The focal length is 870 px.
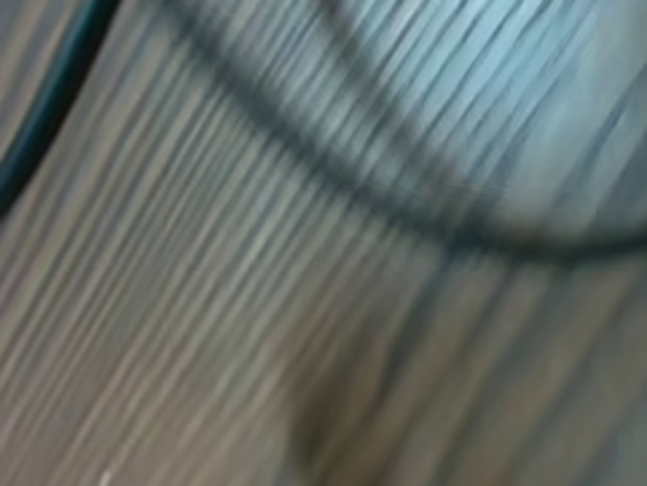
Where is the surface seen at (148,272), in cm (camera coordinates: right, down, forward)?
(-2.9, 0.5, 16.0)

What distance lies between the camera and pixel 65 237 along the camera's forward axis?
0.16 meters

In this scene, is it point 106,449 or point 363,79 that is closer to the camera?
point 363,79

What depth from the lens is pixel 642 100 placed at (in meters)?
0.13

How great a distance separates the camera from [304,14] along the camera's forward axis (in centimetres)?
14.3

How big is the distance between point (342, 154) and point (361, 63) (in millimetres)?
15

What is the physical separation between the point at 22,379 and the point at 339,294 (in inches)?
2.49

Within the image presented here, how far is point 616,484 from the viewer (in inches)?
5.38

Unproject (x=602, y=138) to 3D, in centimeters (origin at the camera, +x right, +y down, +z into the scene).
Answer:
(4.3, -1.6, 12.9)

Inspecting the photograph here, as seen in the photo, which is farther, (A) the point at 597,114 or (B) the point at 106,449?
(B) the point at 106,449

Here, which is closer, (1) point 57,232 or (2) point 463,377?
(2) point 463,377

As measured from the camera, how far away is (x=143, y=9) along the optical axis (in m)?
0.15

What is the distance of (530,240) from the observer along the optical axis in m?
0.14

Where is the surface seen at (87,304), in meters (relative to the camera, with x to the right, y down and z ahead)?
(-0.040, 0.011, 0.165)

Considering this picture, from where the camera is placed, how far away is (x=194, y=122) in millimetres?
152

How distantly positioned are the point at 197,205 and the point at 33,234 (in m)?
0.03

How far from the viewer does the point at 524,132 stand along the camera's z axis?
133 millimetres

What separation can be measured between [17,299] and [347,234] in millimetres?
63

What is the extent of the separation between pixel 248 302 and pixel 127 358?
0.084 ft

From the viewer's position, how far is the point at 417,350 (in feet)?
0.47

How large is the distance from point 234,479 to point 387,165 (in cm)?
6.3
